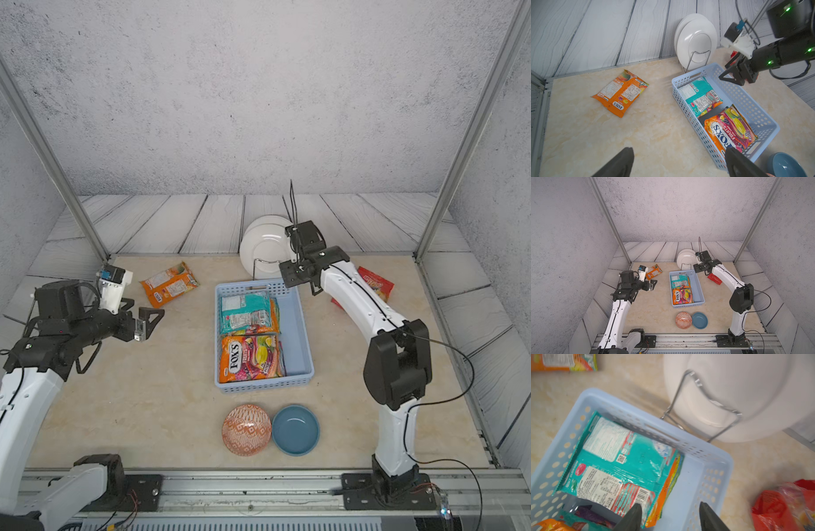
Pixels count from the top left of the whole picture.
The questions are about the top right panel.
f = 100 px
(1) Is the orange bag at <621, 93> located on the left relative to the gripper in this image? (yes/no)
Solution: yes
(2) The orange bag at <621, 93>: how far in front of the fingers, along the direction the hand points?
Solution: 0.275 m
